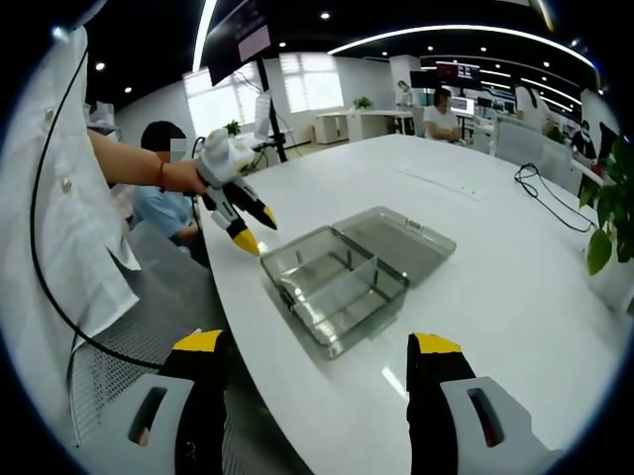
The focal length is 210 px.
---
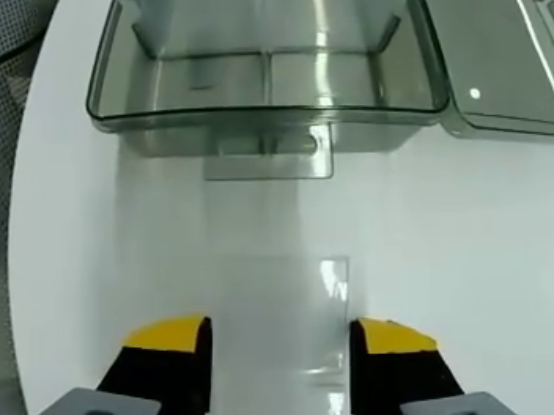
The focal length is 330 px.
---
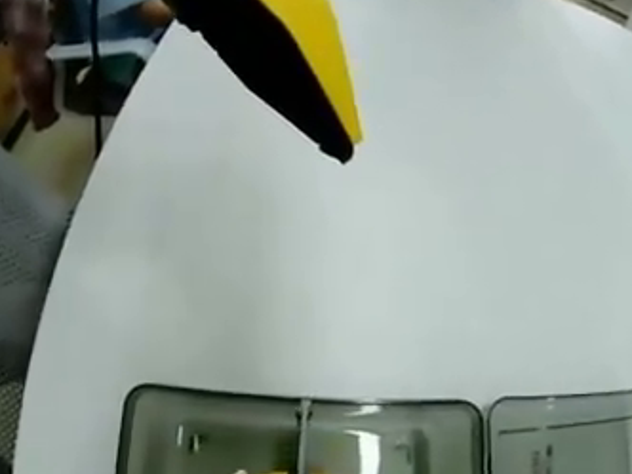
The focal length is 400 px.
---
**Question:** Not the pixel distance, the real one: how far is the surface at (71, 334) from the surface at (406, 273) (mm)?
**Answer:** ~166 mm.

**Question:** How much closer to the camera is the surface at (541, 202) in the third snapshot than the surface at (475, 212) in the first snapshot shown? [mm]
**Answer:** 130 mm.

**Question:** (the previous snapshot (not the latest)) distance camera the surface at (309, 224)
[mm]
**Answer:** ~130 mm.

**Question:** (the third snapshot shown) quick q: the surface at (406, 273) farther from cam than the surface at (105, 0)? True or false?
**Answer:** False.

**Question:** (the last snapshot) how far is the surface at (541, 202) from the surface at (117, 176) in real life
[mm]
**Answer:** ~260 mm.

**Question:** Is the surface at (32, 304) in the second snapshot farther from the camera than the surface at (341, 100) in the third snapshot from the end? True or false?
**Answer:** False.

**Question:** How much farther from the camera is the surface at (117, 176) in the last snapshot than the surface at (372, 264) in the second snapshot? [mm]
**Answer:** 93 mm.

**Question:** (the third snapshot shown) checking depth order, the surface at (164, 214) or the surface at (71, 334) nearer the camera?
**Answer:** The surface at (71, 334).

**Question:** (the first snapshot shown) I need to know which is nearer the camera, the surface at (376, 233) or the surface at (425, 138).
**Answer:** The surface at (376, 233).

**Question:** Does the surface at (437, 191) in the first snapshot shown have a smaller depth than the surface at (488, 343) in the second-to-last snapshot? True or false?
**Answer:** False.

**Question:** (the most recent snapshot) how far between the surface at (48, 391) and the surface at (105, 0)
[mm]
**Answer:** ~740 mm.

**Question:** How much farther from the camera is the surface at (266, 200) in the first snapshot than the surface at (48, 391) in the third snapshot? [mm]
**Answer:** 400 mm.

